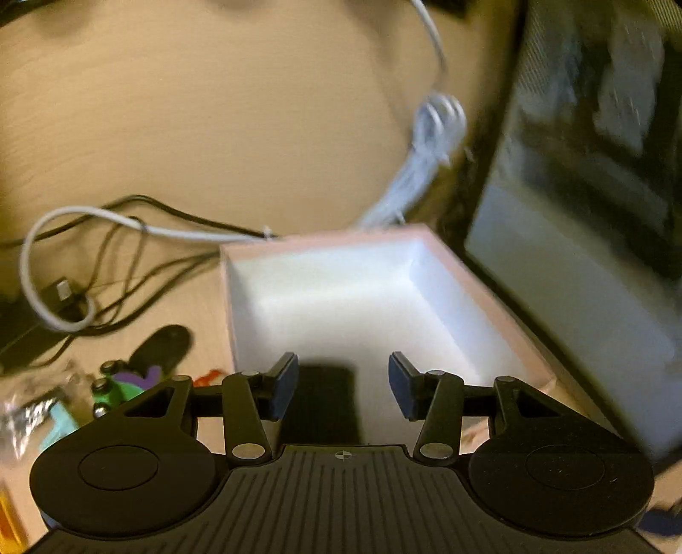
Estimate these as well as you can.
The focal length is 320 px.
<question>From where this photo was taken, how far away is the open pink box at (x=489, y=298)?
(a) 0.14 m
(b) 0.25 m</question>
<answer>(b)</answer>
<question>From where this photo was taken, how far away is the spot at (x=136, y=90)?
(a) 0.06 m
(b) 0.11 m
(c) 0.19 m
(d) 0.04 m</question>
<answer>(c)</answer>
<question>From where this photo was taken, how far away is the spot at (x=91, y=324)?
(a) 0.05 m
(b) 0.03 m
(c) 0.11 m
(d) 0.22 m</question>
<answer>(d)</answer>
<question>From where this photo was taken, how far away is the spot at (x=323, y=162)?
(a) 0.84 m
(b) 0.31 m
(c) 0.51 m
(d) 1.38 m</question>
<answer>(b)</answer>
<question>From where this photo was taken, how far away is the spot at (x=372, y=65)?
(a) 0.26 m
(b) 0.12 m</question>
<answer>(a)</answer>
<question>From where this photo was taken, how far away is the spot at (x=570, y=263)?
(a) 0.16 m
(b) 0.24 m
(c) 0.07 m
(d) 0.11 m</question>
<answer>(b)</answer>
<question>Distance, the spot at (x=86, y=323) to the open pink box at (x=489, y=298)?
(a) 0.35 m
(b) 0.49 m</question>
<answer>(a)</answer>
